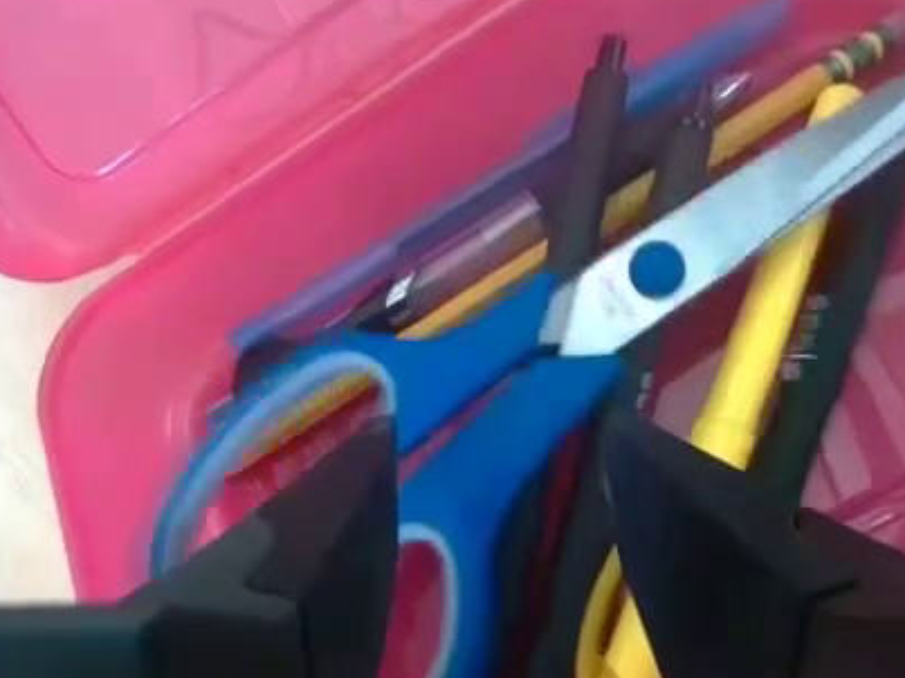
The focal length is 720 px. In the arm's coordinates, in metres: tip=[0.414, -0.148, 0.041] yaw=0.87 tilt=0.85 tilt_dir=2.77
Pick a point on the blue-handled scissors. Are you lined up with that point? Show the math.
Blue-handled scissors: at (546, 337)
Going straight down, the gripper lands at: (525, 471)
Error right in the picture ≈ 0.005 m
Error up in the picture ≈ 0.024 m
Picture right, in the arm's axes = (cos(yaw), sin(yaw)) = (cos(0.87), sin(0.87)) = (0.645, 0.764)
Picture up, in the arm's axes = (-sin(yaw), cos(yaw)) = (-0.764, 0.645)
Move = error right × picture right + error up × picture up = 0.005 × (0.645, 0.764) + 0.024 × (-0.764, 0.645) = (-0.015, 0.019) m
Goal = tip + move = (0.414, -0.148) + (-0.015, 0.019) = (0.399, -0.129) m
Length of the move = √((-0.015)² + 0.019²) = 0.024 m
Lined up (within 0.02 m)? 0.024 ≥ 0.02, so no
